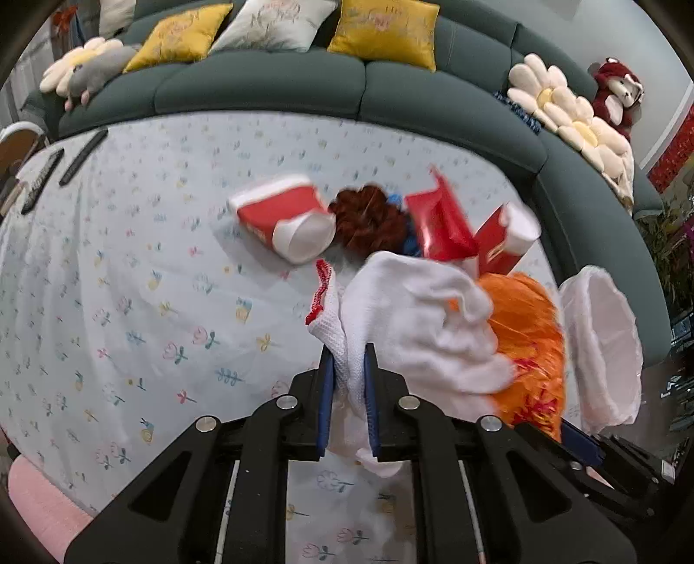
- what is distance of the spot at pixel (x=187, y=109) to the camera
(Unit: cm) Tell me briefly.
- The estimated depth of the spot at pixel (x=187, y=109) from the camera is 58.7 cm.
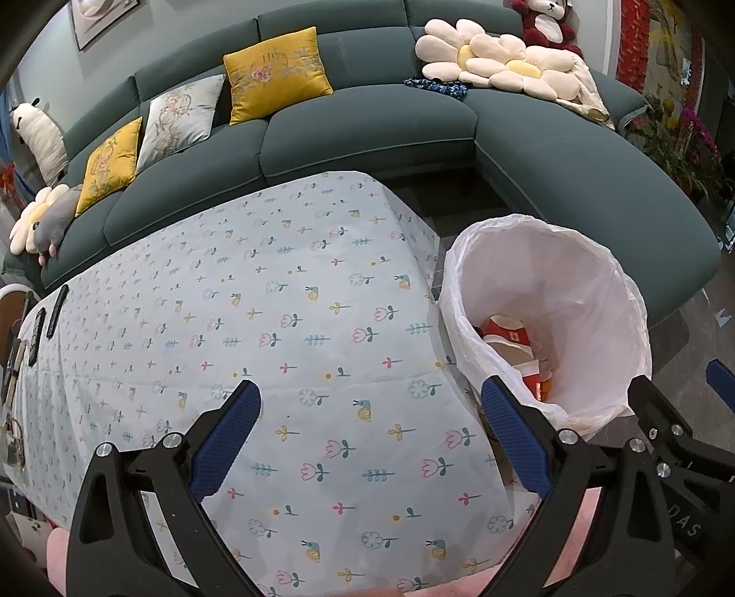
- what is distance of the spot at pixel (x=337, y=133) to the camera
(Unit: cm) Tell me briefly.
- The estimated depth of the spot at pixel (x=337, y=133) from the camera is 71.5 cm.
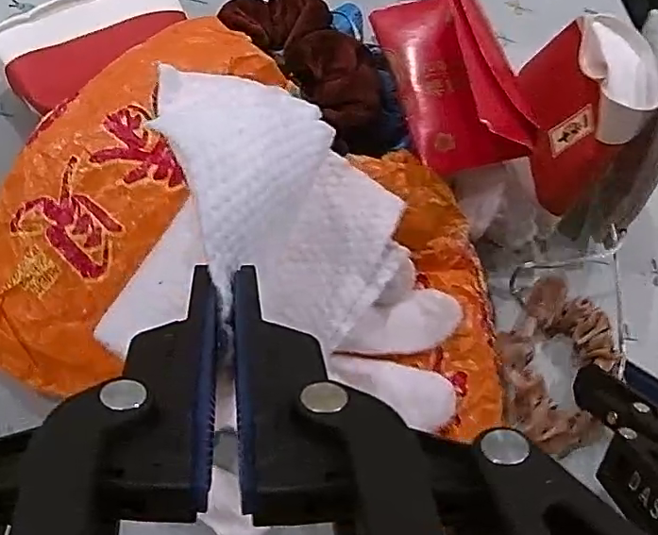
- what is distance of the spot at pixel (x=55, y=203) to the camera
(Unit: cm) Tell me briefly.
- The estimated depth of the spot at pixel (x=55, y=203) from the camera is 15.9 cm.
